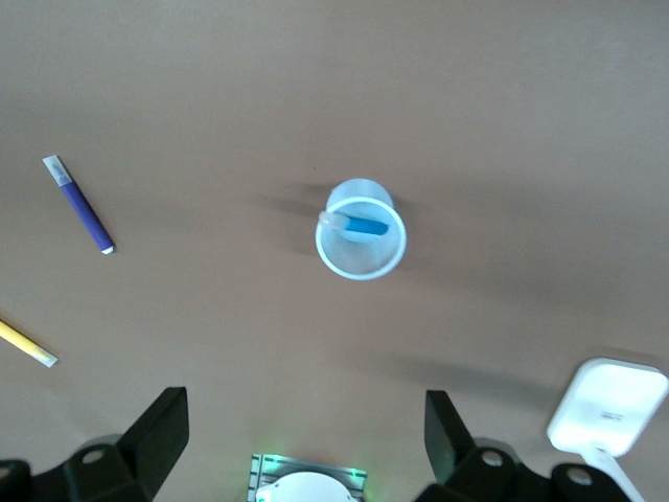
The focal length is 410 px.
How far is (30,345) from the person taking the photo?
1.968 ft

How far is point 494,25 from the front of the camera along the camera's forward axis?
412 millimetres

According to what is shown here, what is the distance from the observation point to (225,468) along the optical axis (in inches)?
27.26

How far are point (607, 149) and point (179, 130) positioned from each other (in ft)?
1.61

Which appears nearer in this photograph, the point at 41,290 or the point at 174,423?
the point at 174,423

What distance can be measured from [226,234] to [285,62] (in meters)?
0.22

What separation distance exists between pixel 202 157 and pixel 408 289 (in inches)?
12.10

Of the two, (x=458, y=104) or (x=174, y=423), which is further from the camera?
(x=458, y=104)

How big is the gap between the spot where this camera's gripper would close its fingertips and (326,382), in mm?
463

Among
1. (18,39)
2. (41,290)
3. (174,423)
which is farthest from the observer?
(41,290)

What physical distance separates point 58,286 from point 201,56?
1.239 feet

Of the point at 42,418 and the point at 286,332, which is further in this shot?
the point at 42,418

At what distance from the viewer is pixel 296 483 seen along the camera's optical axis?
65.6 cm

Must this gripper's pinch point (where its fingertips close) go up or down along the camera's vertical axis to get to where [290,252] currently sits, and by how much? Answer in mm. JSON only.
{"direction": "up", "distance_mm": 60}

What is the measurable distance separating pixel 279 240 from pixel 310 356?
0.18 meters

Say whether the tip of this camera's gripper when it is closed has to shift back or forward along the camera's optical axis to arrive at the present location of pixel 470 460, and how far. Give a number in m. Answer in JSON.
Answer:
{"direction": "back", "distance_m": 0.059}

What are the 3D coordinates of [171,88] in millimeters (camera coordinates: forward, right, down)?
(451, -185, -184)

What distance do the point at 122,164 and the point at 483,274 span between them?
47.2 cm

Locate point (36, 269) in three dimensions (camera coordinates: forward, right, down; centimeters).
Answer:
(55.3, -41.6, 2.3)

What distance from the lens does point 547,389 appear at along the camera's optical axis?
0.59 meters

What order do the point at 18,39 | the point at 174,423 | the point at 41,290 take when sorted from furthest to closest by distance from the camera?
the point at 41,290 → the point at 18,39 → the point at 174,423

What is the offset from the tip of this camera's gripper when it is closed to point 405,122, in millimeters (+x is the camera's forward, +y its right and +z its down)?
(290, 87, -205)

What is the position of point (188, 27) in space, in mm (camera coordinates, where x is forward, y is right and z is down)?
(426, -158, -239)

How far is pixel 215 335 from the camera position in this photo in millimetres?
583

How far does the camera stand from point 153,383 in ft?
2.05

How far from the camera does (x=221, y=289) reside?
0.55 meters

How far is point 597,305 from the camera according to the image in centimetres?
53.4
